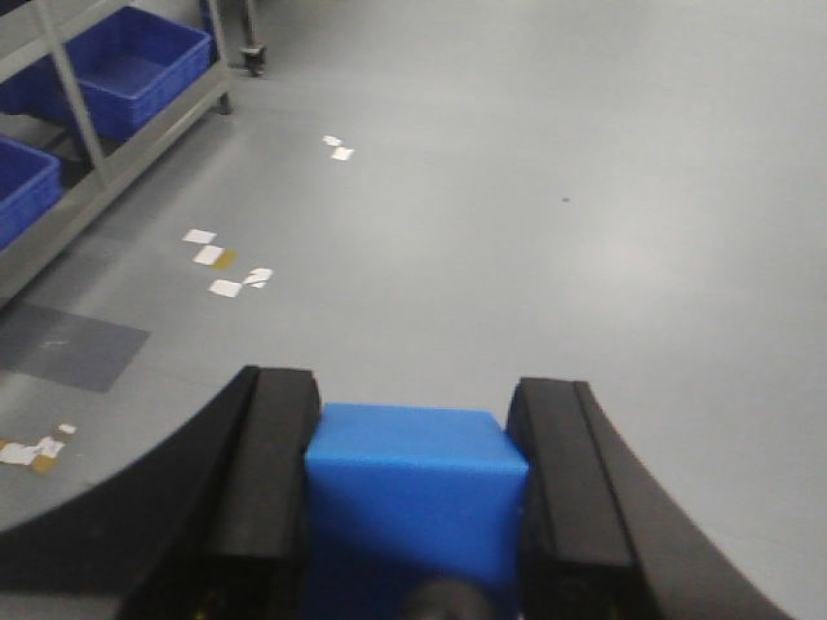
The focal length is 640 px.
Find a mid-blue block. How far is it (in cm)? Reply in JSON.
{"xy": [414, 497], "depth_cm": 10.3}
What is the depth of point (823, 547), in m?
1.063
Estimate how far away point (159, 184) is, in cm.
175.6
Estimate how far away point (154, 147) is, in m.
1.689
